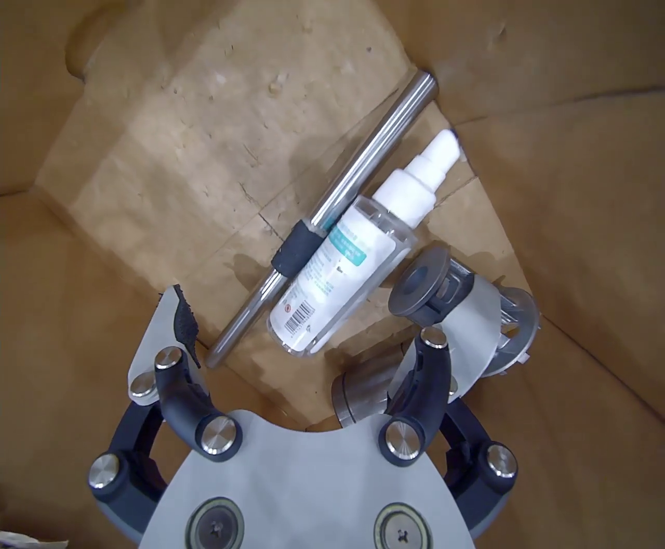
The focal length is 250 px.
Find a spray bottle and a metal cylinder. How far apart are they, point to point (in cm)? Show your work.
Spray bottle: at (372, 237), depth ≈ 11.9 cm
Metal cylinder: at (359, 391), depth ≈ 16.2 cm
Offset in the image plane ≈ 9.6 cm
Depth offset = 16.2 - 11.9 = 4.3 cm
Distance = √(offset in the image plane² + depth offset²) = √(9.6² + 4.3²) = 10.5 cm
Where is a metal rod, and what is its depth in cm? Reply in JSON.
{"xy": [419, 92], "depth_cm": 11.1}
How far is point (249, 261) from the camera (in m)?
0.165
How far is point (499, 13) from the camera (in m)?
0.057
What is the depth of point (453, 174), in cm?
13.5
